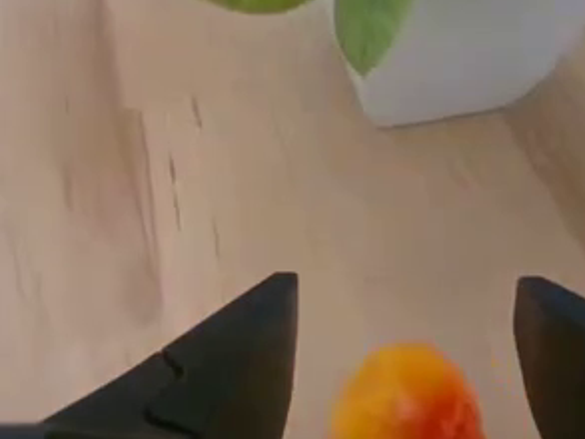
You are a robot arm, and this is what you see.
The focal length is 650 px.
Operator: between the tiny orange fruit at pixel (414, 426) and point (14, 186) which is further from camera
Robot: Point (14, 186).
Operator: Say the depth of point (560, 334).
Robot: 9.3 centimetres.
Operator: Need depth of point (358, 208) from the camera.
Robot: 18.1 centimetres.
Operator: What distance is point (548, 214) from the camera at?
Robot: 17.8 centimetres.
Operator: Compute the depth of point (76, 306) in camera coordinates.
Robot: 16.6 centimetres.
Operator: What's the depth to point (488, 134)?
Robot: 19.5 centimetres.
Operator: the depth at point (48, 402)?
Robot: 15.3 centimetres.
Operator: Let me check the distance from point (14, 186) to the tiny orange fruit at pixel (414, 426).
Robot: 12.8 centimetres.
